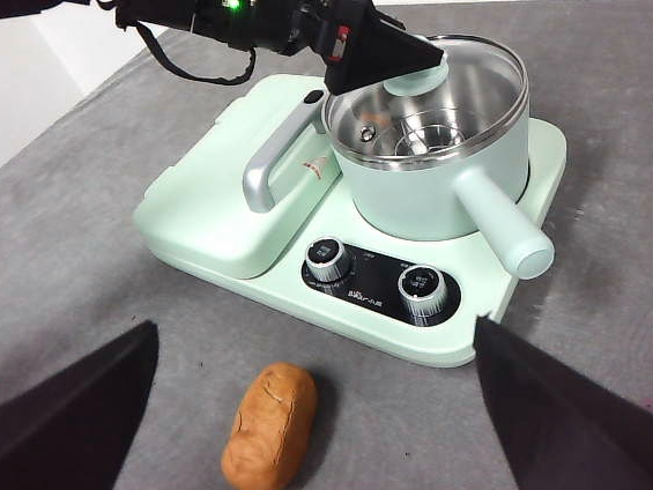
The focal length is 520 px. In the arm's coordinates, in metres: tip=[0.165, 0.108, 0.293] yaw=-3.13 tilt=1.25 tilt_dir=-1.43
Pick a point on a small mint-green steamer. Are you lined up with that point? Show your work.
Small mint-green steamer: pixel (433, 195)
Spot straight below the gripper: below the picture
Gap right in the picture ~ 0.035 m
Gap up in the picture ~ 0.222 m
Picture right, in the arm's axes = (cos(yaw), sin(yaw)) = (cos(-3.13), sin(-3.13)) = (-1.000, -0.012)
Picture up, in the arm's axes = (-sin(yaw), cos(yaw)) = (0.012, -1.000)
Move = gap right * picture right + gap up * picture up = 0.035 * (-1.000, -0.012) + 0.222 * (0.012, -1.000) = (-0.032, -0.222) m
New position = tip + move = (0.165, 0.108) + (-0.032, -0.222) = (0.133, -0.114) m
Length of the move = sqrt((-0.032)**2 + (-0.222)**2) = 0.224 m
Lined up (within 0.02 m)? 0.224 >= 0.02, so no
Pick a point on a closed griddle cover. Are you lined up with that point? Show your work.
Closed griddle cover: pixel (215, 207)
Spot straight below the gripper: below the picture
Gap right in the picture ~ -0.160 m
Gap up in the picture ~ 0.294 m
Picture right, in the arm's axes = (cos(yaw), sin(yaw)) = (cos(-3.13), sin(-3.13)) = (-1.000, -0.012)
Picture up, in the arm's axes = (-sin(yaw), cos(yaw)) = (0.012, -1.000)
Move = gap right * picture right + gap up * picture up = -0.160 * (-1.000, -0.012) + 0.294 * (0.012, -1.000) = (0.164, -0.292) m
New position = tip + move = (0.165, 0.108) + (0.164, -0.292) = (0.329, -0.184) m
Length of the move = sqrt(0.164**2 + (-0.292)**2) = 0.335 m
Lined up (within 0.02 m)? 0.335 >= 0.02, so no
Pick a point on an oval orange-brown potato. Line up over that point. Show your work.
Oval orange-brown potato: pixel (273, 424)
Spot straight below the gripper: below the picture
Gap right in the picture ~ -0.110 m
Gap up in the picture ~ 0.103 m
Picture right, in the arm's axes = (cos(yaw), sin(yaw)) = (cos(-3.13), sin(-3.13)) = (-1.000, -0.012)
Picture up, in the arm's axes = (-sin(yaw), cos(yaw)) = (0.012, -1.000)
Move = gap right * picture right + gap up * picture up = -0.110 * (-1.000, -0.012) + 0.103 * (0.012, -1.000) = (0.111, -0.102) m
New position = tip + move = (0.165, 0.108) + (0.111, -0.102) = (0.276, 0.006) m
Length of the move = sqrt(0.111**2 + (-0.102)**2) = 0.151 m
Lined up before the move (within 0.02 m)? 0.151 >= 0.02, so no
